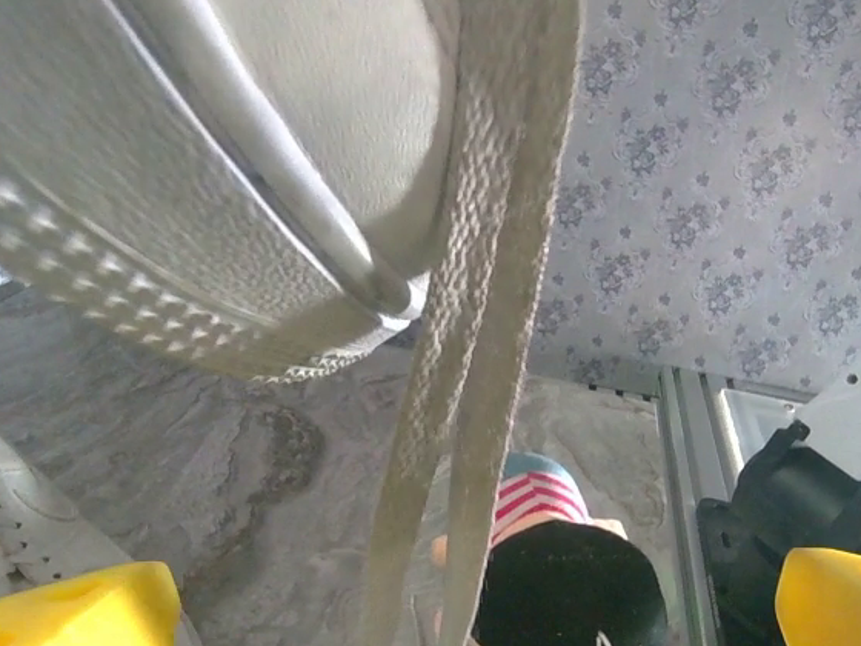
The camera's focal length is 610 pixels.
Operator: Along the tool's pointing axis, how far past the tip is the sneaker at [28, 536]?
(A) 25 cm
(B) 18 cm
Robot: (B) 18 cm
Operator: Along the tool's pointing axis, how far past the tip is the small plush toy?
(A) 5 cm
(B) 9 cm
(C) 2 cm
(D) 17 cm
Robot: (D) 17 cm
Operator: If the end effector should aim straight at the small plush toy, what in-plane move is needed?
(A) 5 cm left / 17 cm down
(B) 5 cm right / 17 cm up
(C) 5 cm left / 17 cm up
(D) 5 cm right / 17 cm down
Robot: (D) 5 cm right / 17 cm down
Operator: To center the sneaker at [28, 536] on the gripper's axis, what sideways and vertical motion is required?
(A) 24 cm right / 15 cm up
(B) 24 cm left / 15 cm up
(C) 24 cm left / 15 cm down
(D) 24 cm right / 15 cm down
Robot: (C) 24 cm left / 15 cm down
